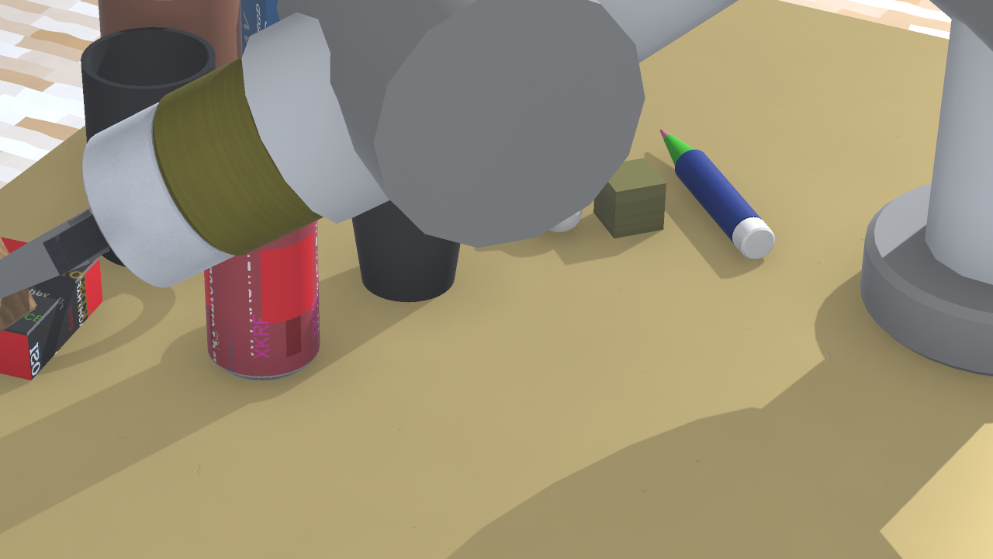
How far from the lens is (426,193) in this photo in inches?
37.67

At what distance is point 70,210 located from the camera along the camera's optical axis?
1366mm

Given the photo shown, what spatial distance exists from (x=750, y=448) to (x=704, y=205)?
0.666 ft

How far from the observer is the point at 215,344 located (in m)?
1.235

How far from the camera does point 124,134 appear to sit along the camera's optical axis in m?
1.025

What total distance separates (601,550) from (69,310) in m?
0.295

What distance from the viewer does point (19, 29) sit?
2.941 m

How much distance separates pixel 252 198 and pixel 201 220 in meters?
0.023

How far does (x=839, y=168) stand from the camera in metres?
1.417

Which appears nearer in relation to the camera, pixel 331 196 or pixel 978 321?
pixel 331 196

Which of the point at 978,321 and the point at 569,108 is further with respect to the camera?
the point at 978,321

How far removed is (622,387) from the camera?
4.061 feet

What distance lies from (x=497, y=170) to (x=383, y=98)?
5.7 cm

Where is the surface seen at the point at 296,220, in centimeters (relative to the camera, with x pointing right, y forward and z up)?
(-7.7, 101.6, 2.2)

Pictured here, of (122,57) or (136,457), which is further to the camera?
(122,57)

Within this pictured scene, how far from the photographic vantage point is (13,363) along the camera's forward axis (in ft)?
4.040

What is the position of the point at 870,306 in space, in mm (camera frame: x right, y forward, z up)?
(182, 1286, -13)
